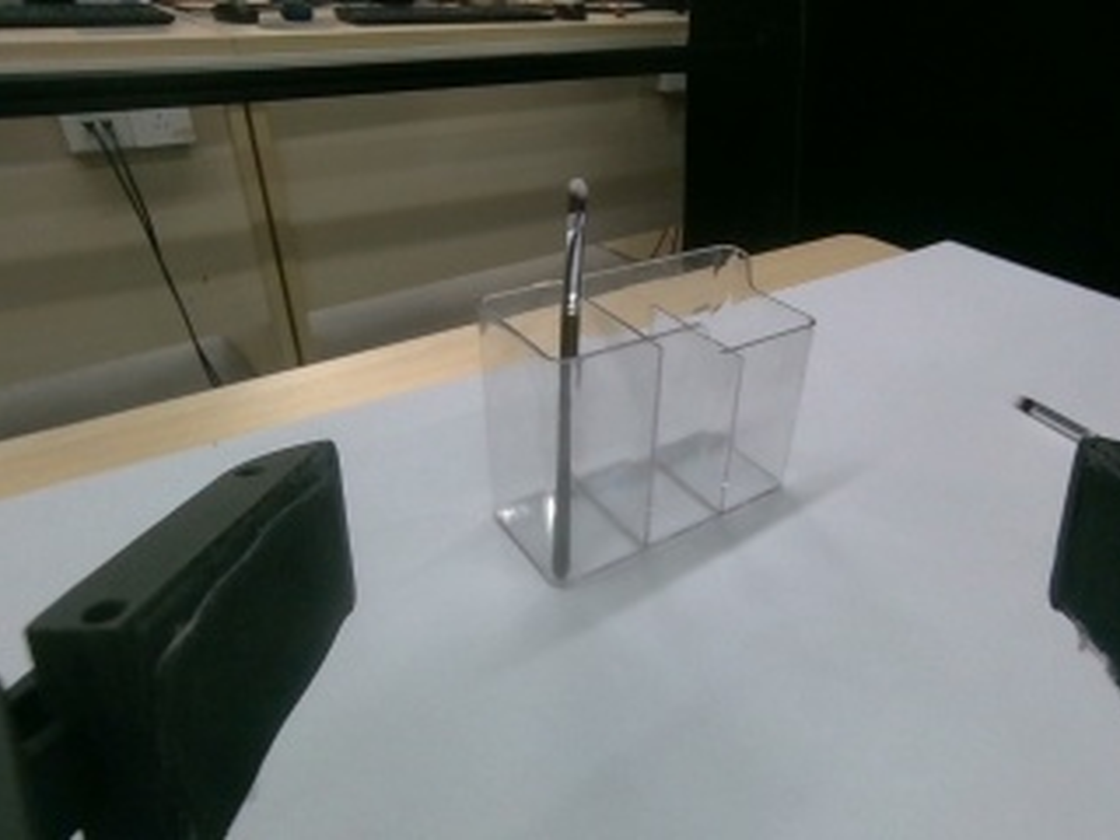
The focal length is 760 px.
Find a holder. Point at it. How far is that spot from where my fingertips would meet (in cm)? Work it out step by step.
Where the fingertips would meet: at (688, 470), depth: about 11.4 cm
Holder: at (652, 411), depth: about 27.7 cm
Forward = object depth - fingertip depth = 27.7 - 11.4 = 16.3 cm
Right of the fingertips: about 0.1 cm
Down from the fingertips: about -1.1 cm
Straight-line distance = sqrt(forward^2 + right^2 + down^2) = sqrt(16.3^2 + 0.1^2 + (-1.1)^2) = 16.3 cm
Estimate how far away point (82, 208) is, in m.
1.155
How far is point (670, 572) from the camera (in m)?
0.308
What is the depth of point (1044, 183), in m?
1.095
